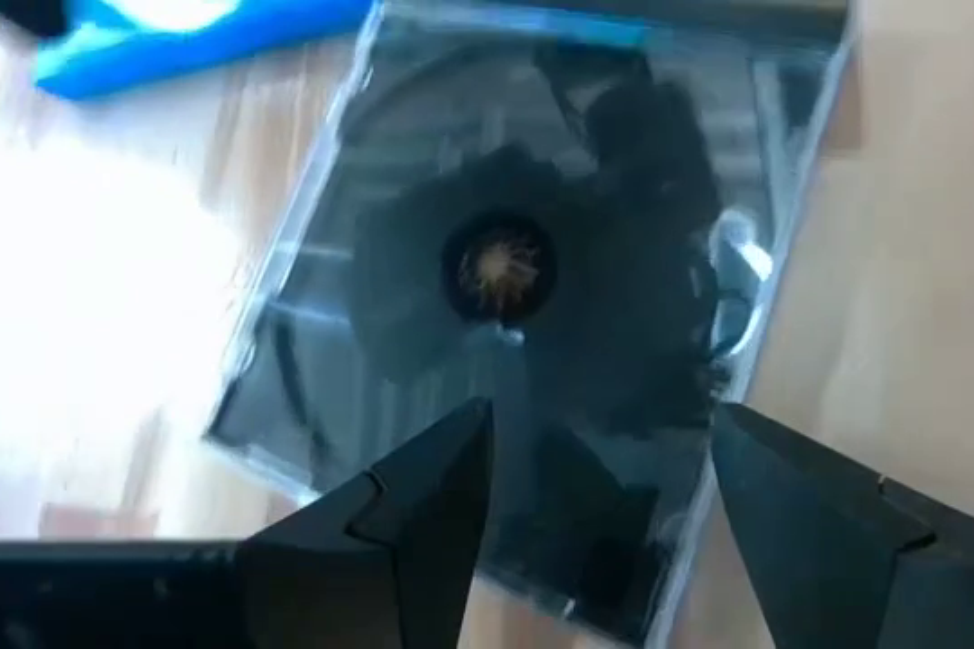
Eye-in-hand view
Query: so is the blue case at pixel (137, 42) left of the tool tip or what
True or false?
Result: true
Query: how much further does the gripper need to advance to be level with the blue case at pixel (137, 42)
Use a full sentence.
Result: The blue case at pixel (137, 42) lies ahead of the gripper tips, along the gripper axis, by 0.108 metres.
